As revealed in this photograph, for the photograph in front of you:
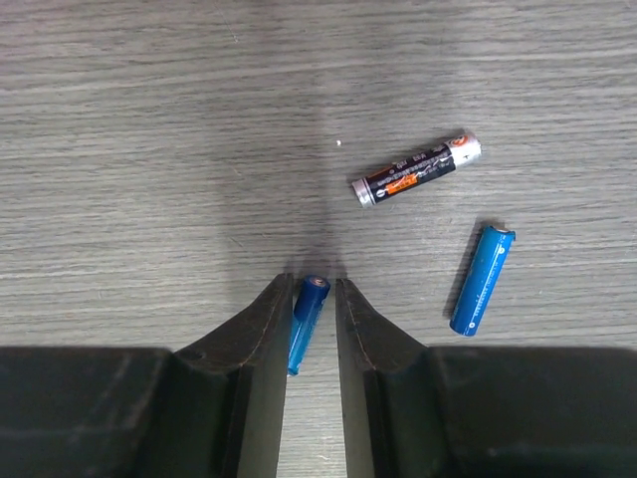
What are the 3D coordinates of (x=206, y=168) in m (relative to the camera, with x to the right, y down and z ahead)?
(-0.040, -0.024, 0.136)

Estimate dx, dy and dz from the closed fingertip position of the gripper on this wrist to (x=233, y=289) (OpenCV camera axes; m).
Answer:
(-0.031, 0.002, 0.003)

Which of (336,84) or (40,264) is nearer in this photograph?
(336,84)

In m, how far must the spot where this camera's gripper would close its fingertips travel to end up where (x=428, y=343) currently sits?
0.055

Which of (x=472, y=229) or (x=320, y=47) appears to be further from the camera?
(x=472, y=229)

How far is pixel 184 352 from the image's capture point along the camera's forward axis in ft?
0.255

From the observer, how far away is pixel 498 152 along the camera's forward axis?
0.134 m

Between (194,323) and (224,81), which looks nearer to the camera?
(224,81)

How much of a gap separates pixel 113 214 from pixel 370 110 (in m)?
0.099

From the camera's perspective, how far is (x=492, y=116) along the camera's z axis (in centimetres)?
13.0

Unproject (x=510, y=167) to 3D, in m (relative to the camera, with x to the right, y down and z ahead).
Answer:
(0.066, -0.025, 0.136)

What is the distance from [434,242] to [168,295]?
105 millimetres

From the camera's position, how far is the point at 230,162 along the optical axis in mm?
135

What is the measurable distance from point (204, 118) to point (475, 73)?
0.295ft

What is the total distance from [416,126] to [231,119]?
0.062m

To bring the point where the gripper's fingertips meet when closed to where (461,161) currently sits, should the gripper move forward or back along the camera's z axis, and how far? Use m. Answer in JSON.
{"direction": "back", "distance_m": 0.024}

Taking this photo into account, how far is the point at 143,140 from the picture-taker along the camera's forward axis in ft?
0.435

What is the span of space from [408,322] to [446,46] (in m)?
0.101

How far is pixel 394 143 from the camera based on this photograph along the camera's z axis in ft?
0.436

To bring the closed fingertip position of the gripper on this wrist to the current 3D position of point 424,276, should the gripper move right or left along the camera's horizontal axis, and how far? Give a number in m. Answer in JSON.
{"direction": "right", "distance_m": 0.043}

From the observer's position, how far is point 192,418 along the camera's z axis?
4.4 cm

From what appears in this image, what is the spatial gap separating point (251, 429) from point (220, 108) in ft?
0.335

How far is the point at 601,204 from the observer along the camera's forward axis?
140mm

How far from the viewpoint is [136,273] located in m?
0.150

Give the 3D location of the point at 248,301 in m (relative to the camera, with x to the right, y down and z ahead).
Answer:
(-0.028, 0.025, 0.154)
